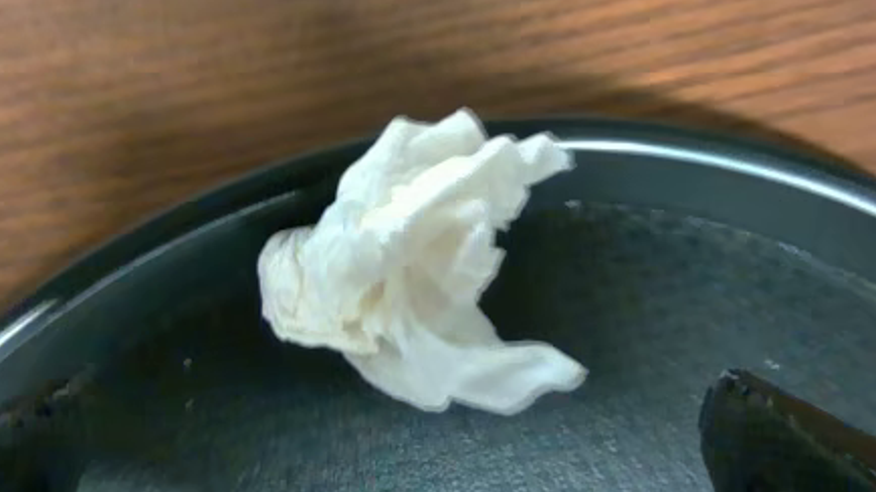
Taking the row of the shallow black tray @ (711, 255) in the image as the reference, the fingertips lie below it.
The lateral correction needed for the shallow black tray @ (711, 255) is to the right.
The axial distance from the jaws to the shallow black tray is 62 millimetres.
